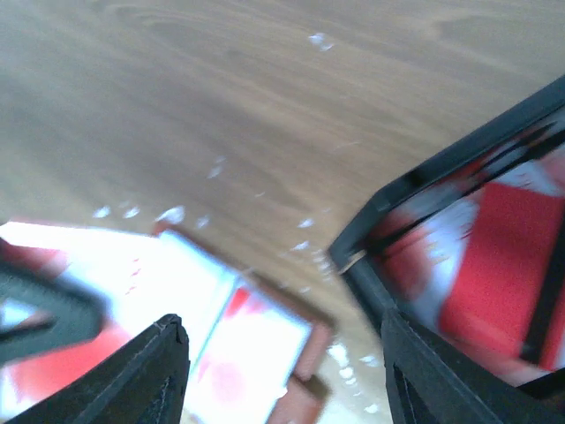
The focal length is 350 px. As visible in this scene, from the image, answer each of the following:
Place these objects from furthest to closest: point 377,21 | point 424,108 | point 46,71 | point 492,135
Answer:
point 46,71, point 377,21, point 424,108, point 492,135

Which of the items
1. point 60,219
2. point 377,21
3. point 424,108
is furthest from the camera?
point 60,219

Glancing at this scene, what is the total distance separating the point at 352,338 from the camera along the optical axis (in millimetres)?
210

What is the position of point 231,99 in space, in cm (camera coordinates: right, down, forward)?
(-4.1, -9.0, 27.1)

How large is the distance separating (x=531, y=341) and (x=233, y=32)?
0.957 ft

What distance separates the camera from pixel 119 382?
0.062 m

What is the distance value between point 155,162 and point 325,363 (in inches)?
8.01

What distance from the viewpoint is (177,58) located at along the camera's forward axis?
0.299m

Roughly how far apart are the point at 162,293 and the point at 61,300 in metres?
0.129

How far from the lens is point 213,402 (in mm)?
222

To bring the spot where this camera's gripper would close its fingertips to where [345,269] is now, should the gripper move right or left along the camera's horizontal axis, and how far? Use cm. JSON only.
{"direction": "right", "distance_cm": 3.2}

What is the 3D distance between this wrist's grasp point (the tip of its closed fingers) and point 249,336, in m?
0.133

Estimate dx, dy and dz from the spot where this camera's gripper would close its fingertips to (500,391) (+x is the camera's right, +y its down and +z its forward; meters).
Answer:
(0.035, -0.004, -0.041)

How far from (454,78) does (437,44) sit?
2.7cm

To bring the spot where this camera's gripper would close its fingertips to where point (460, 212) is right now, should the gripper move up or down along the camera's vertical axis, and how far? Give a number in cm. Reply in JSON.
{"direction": "up", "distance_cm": 3.3}

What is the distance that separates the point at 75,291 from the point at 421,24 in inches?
9.90

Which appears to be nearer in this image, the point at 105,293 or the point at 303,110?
the point at 105,293

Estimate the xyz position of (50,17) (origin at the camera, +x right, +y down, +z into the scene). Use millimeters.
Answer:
(-257, -216, 377)

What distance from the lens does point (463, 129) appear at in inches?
8.16

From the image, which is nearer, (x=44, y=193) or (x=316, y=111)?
(x=316, y=111)

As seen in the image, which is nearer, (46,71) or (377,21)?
(377,21)

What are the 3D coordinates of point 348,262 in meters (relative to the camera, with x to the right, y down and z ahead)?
(0.033, 0.025, 0.177)

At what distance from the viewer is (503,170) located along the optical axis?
0.187m

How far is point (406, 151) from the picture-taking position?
217 mm

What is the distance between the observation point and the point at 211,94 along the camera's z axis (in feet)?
0.915

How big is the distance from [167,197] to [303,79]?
14.0 centimetres

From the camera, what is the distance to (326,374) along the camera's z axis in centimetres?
21.2
